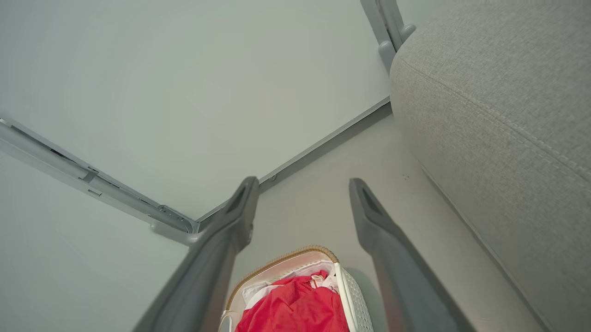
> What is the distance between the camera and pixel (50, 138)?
Approx. 65 cm
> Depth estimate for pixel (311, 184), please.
Approx. 79 cm
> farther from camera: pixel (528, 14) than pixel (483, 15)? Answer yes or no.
No
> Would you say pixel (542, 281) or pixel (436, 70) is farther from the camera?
Pixel (436, 70)
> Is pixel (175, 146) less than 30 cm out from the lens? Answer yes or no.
No
